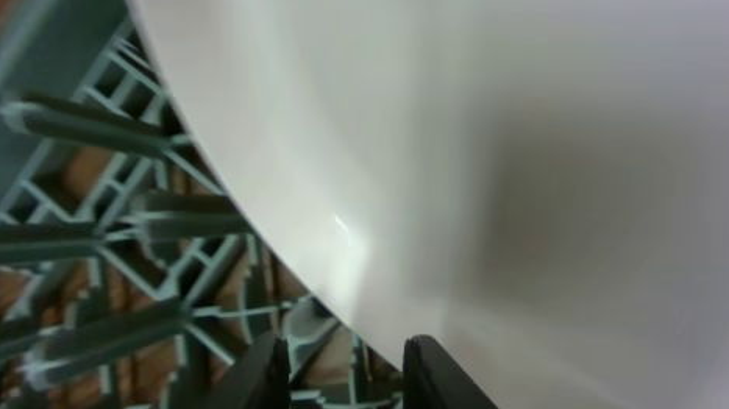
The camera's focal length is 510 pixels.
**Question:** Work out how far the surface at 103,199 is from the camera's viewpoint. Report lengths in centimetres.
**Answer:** I'd say 22.3 centimetres.

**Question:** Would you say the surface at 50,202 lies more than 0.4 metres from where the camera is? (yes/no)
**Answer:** no

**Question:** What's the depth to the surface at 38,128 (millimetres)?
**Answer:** 166 millimetres.

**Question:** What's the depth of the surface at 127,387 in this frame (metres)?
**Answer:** The depth is 0.225 metres.

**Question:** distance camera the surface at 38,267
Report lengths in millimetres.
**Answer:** Estimated at 225 millimetres.

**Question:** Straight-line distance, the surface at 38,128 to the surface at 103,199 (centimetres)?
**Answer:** Best guess: 6.2 centimetres.

